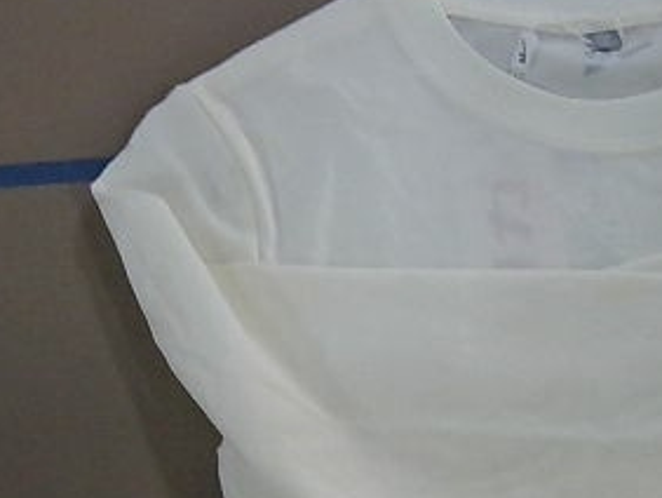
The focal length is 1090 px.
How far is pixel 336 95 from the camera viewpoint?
491 millimetres

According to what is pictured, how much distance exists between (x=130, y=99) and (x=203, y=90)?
3.3 centimetres

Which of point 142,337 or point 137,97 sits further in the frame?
point 137,97

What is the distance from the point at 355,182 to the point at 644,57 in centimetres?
15.5

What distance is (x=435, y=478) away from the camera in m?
0.446

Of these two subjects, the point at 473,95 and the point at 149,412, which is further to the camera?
the point at 473,95

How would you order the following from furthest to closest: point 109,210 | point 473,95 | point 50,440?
point 473,95 → point 109,210 → point 50,440

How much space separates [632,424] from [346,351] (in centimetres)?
12.7

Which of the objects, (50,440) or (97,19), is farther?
(97,19)

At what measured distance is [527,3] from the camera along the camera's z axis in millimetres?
517

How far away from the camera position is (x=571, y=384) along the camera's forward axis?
18.28 inches

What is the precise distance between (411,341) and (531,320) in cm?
5.4

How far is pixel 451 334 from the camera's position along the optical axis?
0.464m

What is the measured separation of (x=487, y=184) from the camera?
19.05 inches

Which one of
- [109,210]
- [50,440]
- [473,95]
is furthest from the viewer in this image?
[473,95]

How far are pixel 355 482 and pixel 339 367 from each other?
4.8 cm

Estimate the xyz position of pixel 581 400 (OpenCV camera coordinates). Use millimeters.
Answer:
(107, 65, 463)

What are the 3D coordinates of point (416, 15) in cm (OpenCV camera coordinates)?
(4.0, -10.8, 50.9)

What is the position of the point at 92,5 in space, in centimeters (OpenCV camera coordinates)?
(-10.6, -10.9, 49.4)

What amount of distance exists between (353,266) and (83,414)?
12.7 centimetres

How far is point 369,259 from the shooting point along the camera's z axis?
46.9cm

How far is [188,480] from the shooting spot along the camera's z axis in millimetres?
435

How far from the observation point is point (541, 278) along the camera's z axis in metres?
0.476
